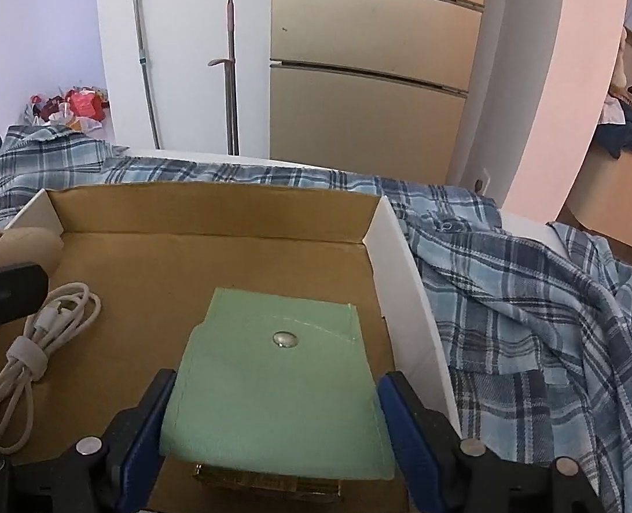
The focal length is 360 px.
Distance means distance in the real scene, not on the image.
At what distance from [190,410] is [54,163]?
328 millimetres

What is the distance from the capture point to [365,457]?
88mm

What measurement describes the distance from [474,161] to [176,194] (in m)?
1.413

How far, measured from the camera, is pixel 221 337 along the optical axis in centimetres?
13.0

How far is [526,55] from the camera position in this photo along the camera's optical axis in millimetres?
878

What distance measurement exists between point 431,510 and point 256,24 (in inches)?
59.17

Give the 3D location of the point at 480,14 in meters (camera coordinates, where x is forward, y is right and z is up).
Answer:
(0.655, 0.419, 0.595)

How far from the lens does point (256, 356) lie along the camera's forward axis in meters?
0.124

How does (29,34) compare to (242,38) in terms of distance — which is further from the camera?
(29,34)

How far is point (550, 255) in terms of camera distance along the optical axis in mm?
209

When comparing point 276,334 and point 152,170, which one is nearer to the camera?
point 276,334

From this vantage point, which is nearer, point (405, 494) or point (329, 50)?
point (405, 494)

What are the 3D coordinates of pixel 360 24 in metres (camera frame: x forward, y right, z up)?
(0.734, 0.124, 0.570)

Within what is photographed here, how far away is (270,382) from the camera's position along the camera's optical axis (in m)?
0.113

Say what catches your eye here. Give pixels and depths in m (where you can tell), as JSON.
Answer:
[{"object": "flat green snap pouch", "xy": [273, 383], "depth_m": 0.113}, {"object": "gold packet", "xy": [267, 483], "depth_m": 0.104}, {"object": "coiled white cable", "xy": [41, 354]}]

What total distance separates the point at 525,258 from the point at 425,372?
14.4 cm

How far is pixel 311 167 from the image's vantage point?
1.110 ft

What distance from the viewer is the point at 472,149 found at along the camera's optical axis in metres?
1.385
